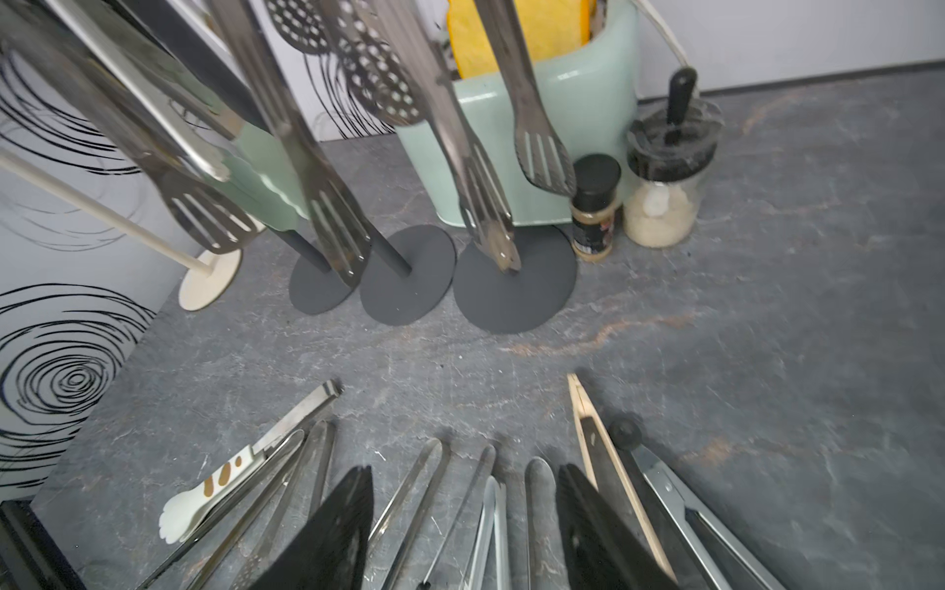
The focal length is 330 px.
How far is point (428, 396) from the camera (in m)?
0.347
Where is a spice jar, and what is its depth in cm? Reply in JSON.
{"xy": [595, 203], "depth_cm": 27.1}
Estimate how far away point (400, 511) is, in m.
0.303
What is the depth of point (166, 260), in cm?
67.7
